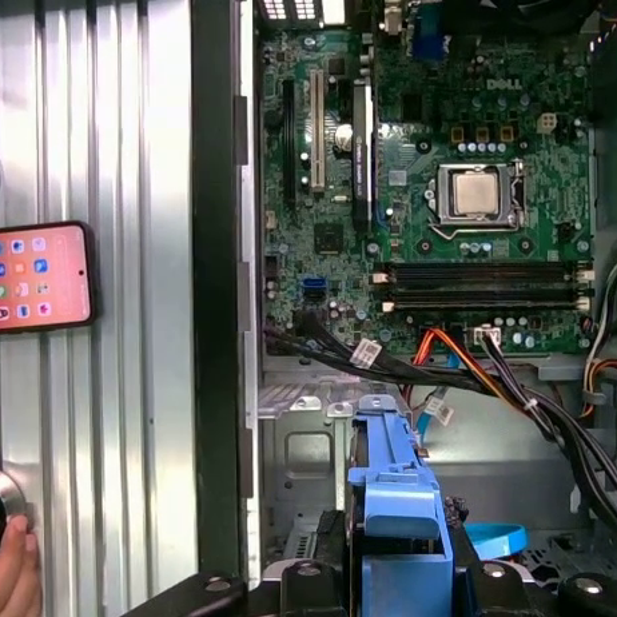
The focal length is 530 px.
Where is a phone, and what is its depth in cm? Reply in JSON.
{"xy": [14, 279], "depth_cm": 39.4}
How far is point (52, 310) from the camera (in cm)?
39.4
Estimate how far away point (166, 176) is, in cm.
40.7
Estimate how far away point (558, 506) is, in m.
0.41
